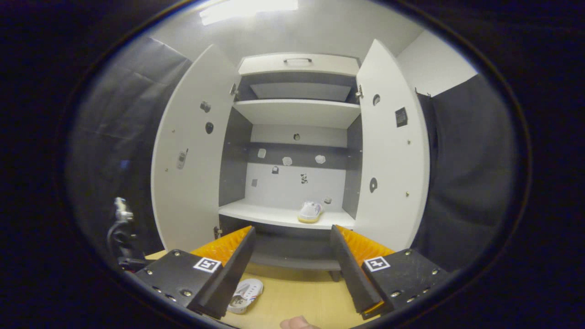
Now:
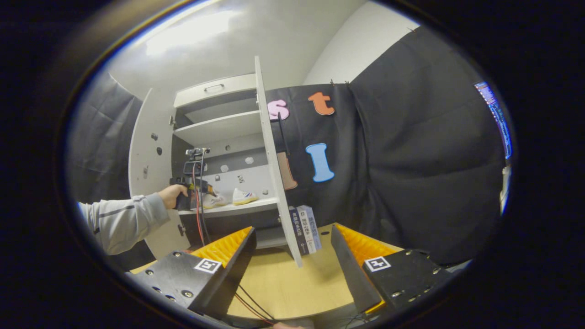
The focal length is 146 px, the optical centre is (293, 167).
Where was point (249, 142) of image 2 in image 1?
[325, 137]
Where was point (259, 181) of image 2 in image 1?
[325, 187]
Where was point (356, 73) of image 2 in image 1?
[438, 87]
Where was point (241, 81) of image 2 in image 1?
[335, 62]
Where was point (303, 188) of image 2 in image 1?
hidden
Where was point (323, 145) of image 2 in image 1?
hidden
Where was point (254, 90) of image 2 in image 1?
[351, 78]
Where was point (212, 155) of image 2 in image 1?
[275, 141]
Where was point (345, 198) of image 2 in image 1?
hidden
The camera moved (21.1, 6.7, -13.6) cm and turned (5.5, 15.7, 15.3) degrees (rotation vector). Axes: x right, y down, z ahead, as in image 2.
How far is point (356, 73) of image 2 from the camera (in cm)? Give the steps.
In image 1: (438, 87)
Lens distortion: too large to triangulate
Estimated depth ≈ 115.0 cm
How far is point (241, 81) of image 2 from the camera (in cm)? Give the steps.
In image 1: (335, 62)
Lens distortion: too large to triangulate
Estimated depth ≈ 66.2 cm
